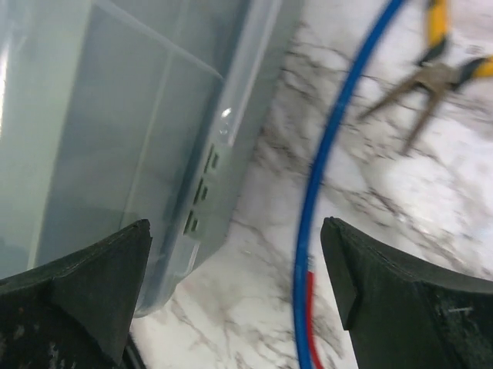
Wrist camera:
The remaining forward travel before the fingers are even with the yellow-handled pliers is 11.7 centimetres.
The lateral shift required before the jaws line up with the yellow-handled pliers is 14.5 centimetres right.
